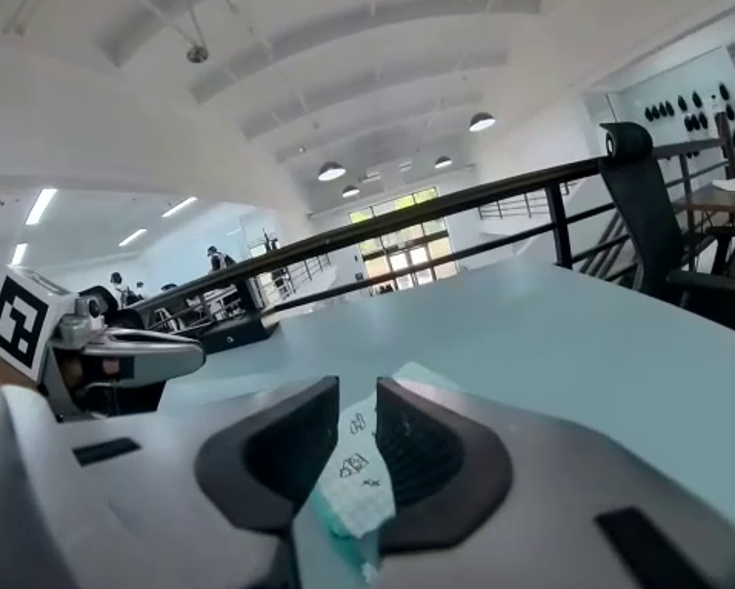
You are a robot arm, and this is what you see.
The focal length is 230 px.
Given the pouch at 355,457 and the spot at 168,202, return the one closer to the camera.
It looks like the pouch at 355,457 is nearer.
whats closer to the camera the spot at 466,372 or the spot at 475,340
The spot at 466,372.
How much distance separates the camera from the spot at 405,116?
Looks like 461 cm.
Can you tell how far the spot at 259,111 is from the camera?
Depth: 322 cm.
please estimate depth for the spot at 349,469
I'd estimate 24 cm.
